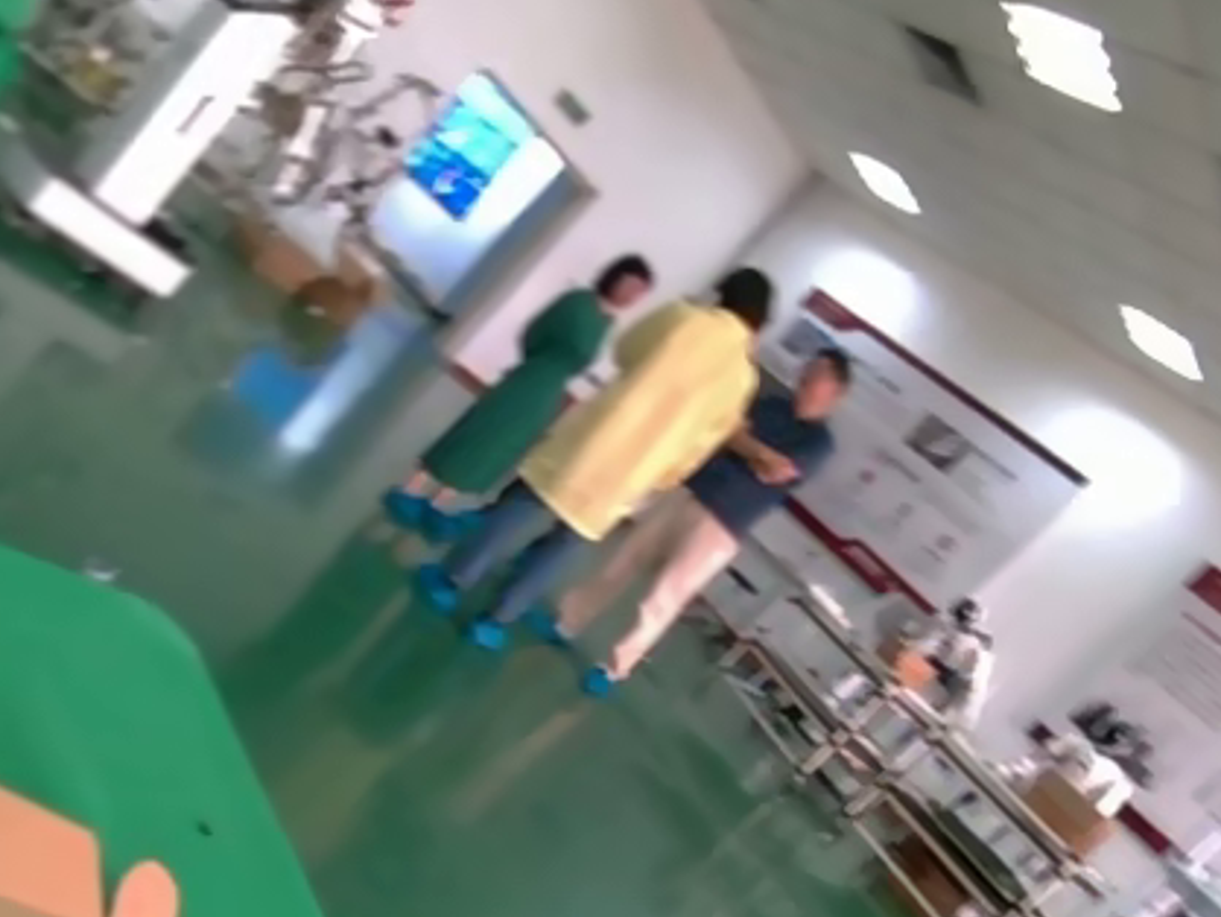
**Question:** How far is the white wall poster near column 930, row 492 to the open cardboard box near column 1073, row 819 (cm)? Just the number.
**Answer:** 197.9

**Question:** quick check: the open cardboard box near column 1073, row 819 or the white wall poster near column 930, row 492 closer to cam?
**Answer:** open cardboard box

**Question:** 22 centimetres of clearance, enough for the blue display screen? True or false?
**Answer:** False.

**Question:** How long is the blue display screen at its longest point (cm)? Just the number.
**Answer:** 64.2

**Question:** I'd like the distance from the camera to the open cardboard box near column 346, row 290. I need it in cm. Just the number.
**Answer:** 567.3

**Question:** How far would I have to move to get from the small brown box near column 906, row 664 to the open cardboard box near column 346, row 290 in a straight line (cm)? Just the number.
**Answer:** 320.2

